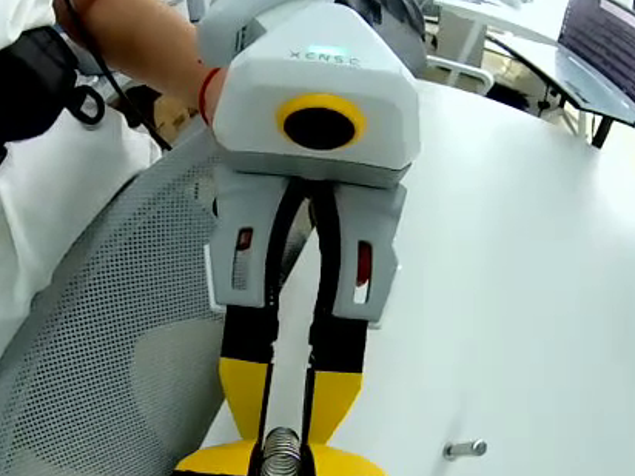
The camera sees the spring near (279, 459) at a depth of 9.5 cm.
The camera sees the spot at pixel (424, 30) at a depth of 102.2 cm.
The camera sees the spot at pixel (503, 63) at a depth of 243.9 cm.
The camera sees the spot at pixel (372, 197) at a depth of 14.0 cm.
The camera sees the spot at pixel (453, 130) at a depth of 47.5 cm.
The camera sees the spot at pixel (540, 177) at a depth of 41.0 cm.
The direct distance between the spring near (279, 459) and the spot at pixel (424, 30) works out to 135.3 cm.
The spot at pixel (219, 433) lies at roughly 22.6 cm from the camera.
